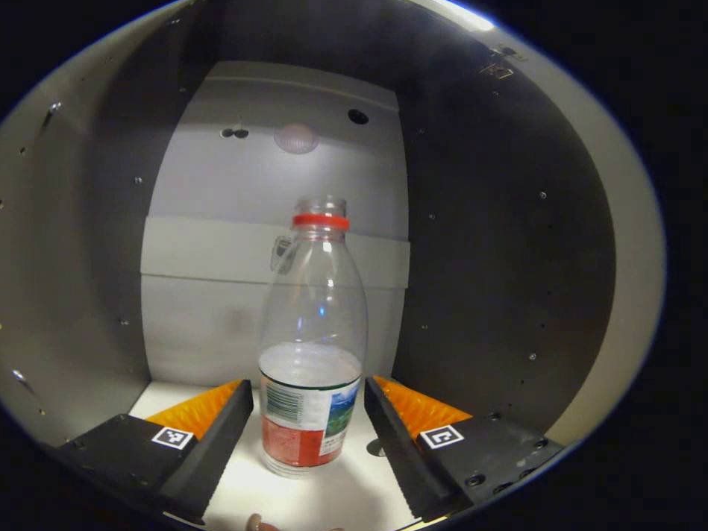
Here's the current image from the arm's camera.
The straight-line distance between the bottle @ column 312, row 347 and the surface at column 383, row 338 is 10 inches.
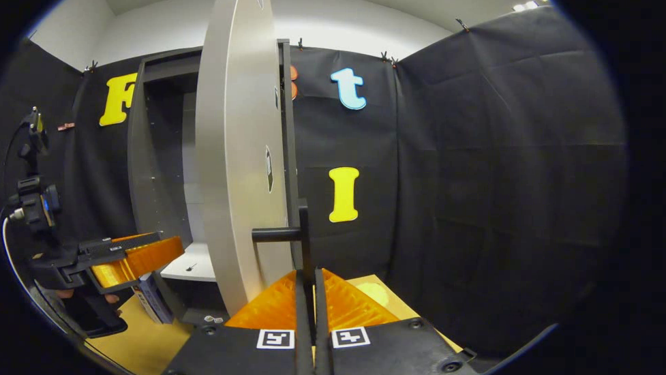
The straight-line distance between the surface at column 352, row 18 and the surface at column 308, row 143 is 42 inches.
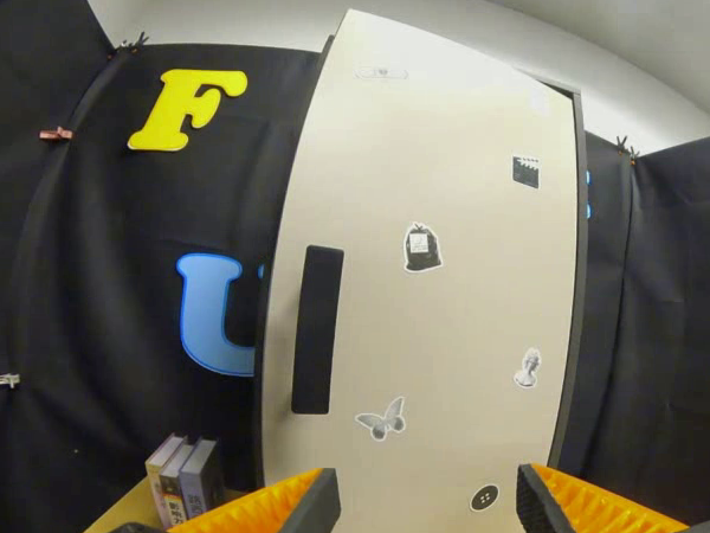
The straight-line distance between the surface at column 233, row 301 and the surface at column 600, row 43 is 96 inches.
